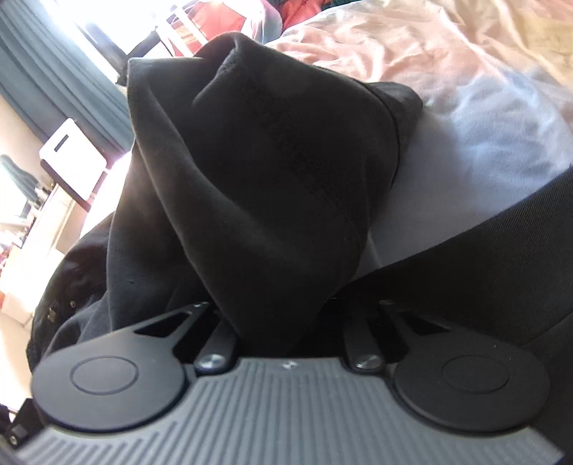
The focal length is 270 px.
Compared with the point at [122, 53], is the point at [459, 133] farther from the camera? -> No
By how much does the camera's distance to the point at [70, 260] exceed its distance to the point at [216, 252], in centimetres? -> 19.4 cm
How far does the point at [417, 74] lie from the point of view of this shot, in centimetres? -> 23.5 cm
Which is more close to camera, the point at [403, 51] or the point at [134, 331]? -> The point at [134, 331]
